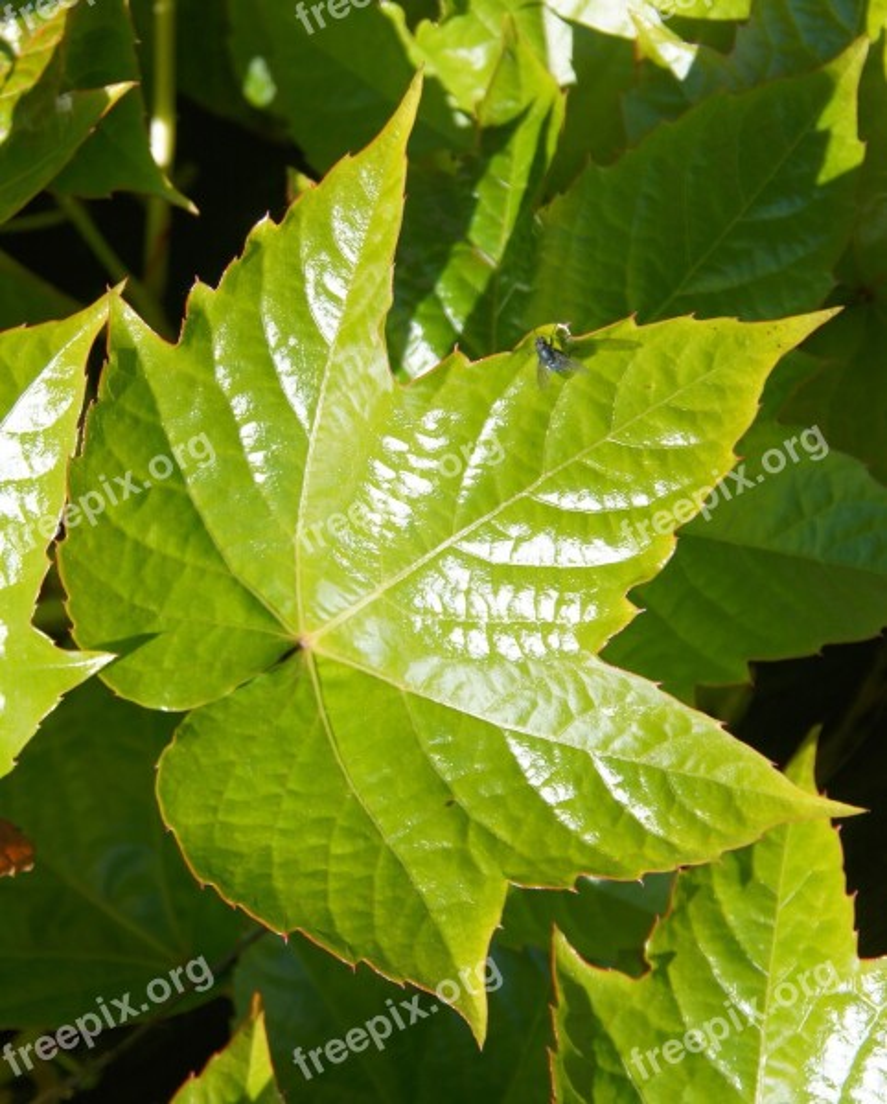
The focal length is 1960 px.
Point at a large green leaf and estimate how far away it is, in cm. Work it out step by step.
Location: (409, 597)
Endpoints: (262, 229), (483, 1023)
Apparent size = √((483 − 262)² + (1023 − 229)²) = 824 px
True size ≈ 12.0 cm
Depth = focal length × true size ÷ apparent size = 1960 × 12.0 ÷ 824 = 28.5 cm
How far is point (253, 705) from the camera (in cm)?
29.3
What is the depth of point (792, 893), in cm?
29.7
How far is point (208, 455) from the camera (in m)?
0.288
